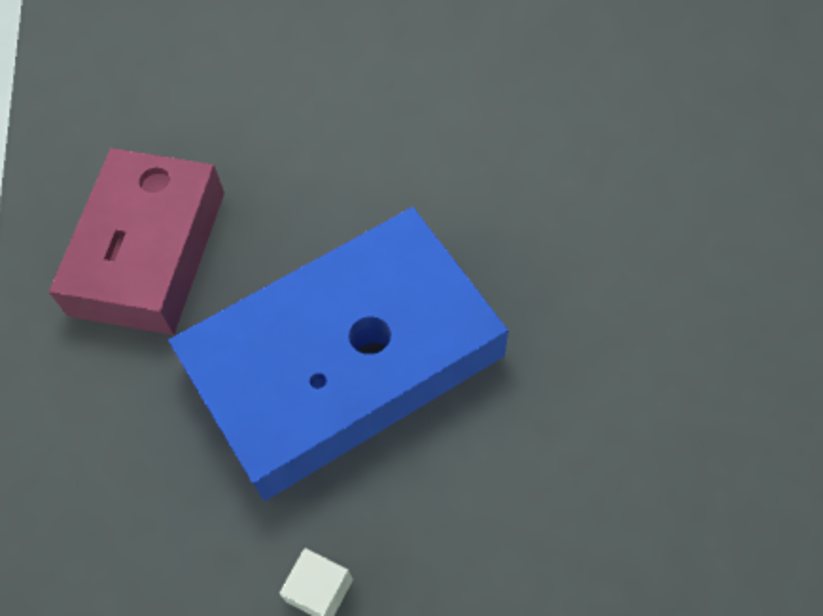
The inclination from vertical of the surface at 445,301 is 90°.
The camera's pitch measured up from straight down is 28°.
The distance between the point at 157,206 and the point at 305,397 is 0.179 m.
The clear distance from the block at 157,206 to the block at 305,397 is 0.023 m.
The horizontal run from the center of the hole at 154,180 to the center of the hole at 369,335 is 0.194 m.
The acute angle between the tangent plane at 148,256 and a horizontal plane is 0°.
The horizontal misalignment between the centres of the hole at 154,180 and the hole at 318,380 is 0.195 m.
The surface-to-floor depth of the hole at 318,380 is 0.009 m.
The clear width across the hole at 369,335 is 0.027 m.
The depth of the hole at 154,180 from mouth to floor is 0.007 m.
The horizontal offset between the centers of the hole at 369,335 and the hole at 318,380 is 0.044 m.
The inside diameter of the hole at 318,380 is 0.011 m.
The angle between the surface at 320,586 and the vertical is 90°.
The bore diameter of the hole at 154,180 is 0.021 m.
